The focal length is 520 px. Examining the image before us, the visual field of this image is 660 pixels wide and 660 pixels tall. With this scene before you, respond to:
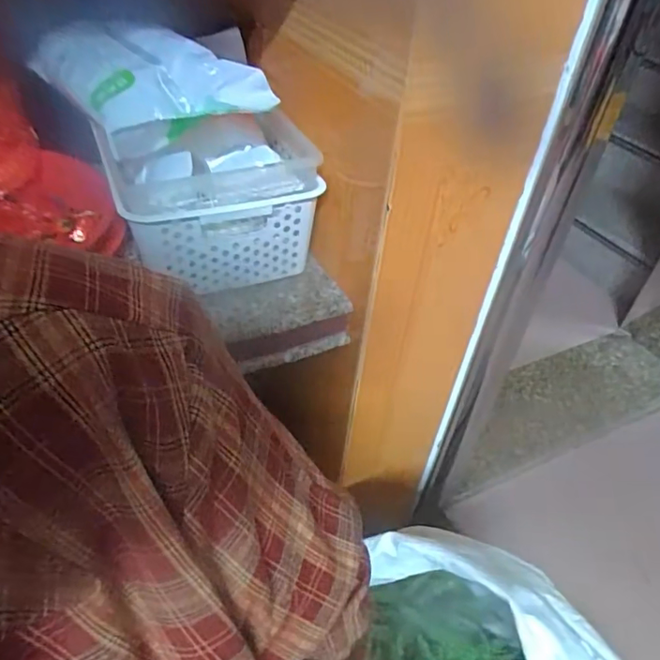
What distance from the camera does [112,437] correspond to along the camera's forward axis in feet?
0.512

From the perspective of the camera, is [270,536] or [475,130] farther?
[475,130]

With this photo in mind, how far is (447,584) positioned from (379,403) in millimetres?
245

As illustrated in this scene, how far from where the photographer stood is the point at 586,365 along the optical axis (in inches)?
54.39

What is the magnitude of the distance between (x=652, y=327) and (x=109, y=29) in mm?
1561

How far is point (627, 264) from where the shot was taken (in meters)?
1.577

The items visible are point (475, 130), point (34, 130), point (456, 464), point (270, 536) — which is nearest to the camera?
point (270, 536)

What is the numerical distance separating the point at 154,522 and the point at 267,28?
595 mm

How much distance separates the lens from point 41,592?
16.0 centimetres

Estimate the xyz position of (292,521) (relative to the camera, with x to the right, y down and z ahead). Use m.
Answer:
(-0.018, 0.092, 0.252)

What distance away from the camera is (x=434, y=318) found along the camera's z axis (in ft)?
2.093

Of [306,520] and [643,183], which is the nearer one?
[306,520]

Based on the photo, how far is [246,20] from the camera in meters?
0.621

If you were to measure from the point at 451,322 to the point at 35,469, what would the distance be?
54.3 cm

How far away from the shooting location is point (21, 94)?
0.611m

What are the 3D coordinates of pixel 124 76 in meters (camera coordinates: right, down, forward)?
(-0.189, -0.233, 0.481)

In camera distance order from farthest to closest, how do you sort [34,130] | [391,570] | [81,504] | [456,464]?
[456,464], [34,130], [391,570], [81,504]

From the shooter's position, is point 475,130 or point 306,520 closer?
point 306,520

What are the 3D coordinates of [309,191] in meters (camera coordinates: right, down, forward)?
(-0.021, -0.141, 0.535)

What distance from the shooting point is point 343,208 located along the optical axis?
60.3 centimetres

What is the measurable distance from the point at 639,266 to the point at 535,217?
118.7 cm

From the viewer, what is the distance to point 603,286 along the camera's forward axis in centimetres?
160.5

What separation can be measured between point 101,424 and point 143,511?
0.106 feet
